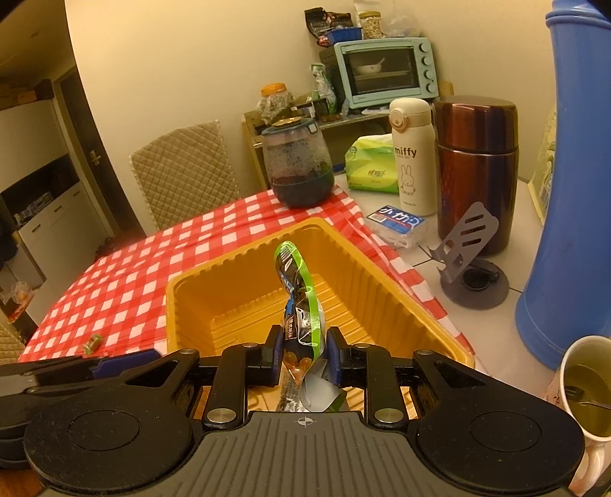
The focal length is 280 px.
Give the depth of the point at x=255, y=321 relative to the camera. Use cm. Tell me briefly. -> Its depth is about 33.7cm.
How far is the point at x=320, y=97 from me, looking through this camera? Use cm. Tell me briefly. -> It's about 112.2cm away.
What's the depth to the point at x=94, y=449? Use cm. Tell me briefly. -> I'd say 3.6cm.
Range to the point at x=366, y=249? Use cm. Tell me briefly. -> It's roughly 38.0cm from the lens.
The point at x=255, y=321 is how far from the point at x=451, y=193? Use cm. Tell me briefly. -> About 29.0cm.
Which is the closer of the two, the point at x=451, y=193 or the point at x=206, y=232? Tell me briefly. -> Going with the point at x=451, y=193.
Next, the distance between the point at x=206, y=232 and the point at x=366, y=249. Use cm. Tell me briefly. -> Approximately 35.6cm.
